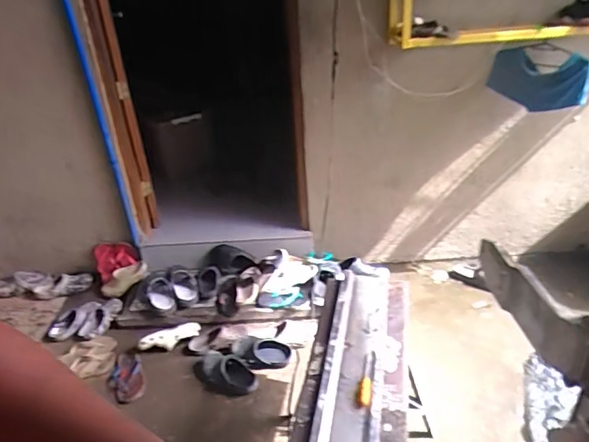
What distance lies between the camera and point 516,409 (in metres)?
1.751

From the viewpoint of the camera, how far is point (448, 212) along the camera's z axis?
8.183 ft

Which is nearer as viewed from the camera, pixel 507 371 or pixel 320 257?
pixel 507 371

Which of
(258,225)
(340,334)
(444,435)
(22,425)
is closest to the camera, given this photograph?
(22,425)

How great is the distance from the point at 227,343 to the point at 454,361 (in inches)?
36.30

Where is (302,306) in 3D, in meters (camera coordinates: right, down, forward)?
(0.035, 0.381, 2.168)

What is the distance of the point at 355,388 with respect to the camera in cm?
123.8

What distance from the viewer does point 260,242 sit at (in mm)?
2323

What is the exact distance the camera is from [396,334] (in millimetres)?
1409

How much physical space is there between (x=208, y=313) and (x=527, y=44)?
189.4 centimetres

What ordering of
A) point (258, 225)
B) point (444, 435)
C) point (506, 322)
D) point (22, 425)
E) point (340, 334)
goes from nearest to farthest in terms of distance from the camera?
point (22, 425), point (340, 334), point (444, 435), point (506, 322), point (258, 225)

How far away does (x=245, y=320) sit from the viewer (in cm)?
210.0

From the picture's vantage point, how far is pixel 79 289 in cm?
223.7

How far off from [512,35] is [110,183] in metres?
1.878

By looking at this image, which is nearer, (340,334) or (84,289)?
(340,334)

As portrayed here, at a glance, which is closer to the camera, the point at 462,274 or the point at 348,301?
the point at 348,301

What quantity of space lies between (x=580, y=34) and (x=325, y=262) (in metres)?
1.534

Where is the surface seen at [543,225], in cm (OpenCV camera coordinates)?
(133.6, 2.3, 261.1)

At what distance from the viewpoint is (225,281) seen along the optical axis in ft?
7.349

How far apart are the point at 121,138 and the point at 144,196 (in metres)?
0.361

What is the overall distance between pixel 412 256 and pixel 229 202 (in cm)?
108.4

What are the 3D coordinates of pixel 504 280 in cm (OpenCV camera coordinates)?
(30.6, 8.7, 70.7)

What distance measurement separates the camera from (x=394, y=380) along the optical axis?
1.290 meters
